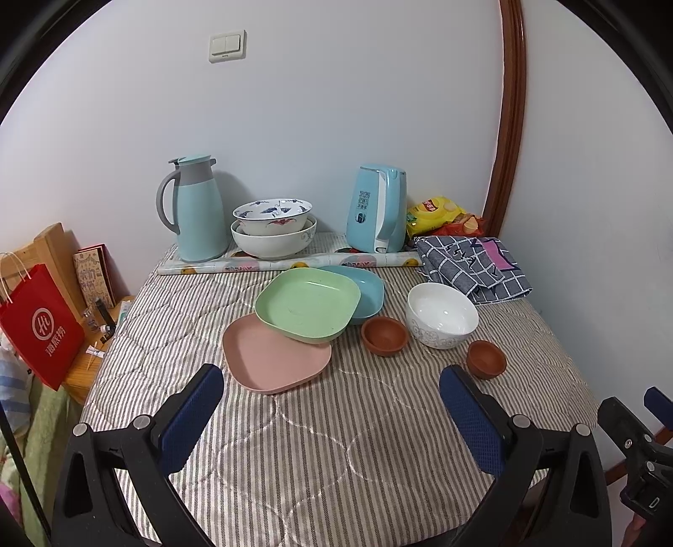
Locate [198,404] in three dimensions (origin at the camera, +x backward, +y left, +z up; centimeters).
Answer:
(-8.4, 5.2, -4.3)

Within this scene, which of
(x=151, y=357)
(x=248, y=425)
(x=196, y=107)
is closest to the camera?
(x=248, y=425)

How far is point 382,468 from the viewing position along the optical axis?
239mm

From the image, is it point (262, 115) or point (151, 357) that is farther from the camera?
point (262, 115)

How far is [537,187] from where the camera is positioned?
520 millimetres

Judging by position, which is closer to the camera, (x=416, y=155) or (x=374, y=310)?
(x=374, y=310)

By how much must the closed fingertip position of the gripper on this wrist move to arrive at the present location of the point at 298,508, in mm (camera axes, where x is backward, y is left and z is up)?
(-67, 36, -190)

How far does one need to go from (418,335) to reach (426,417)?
124 mm

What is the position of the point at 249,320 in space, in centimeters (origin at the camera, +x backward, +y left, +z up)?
(-38.4, 12.8, -4.3)

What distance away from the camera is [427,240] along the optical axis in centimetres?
53.8

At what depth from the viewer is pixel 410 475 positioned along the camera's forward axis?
0.230m

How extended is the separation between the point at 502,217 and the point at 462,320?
54.5 centimetres

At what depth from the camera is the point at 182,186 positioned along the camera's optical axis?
448 mm

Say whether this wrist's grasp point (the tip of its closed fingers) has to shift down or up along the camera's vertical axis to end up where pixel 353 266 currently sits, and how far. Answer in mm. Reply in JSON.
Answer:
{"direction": "up", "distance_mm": 89}

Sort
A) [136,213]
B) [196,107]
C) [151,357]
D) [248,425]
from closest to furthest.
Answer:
[248,425]
[151,357]
[196,107]
[136,213]

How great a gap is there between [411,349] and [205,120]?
681 mm

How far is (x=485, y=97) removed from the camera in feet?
1.655

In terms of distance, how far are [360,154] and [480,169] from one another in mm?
401

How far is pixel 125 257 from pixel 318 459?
2.667ft

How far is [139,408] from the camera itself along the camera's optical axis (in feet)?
0.847

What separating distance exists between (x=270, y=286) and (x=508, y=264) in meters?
0.554

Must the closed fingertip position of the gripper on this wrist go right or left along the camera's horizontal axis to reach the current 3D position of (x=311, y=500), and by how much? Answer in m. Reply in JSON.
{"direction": "left", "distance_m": 0.022}

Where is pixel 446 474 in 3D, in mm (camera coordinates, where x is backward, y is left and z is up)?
(-227, -134, -214)

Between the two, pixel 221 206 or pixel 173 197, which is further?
pixel 221 206

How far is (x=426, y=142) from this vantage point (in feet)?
1.947

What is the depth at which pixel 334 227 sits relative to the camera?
70.7 cm

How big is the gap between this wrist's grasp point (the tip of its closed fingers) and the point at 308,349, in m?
0.238
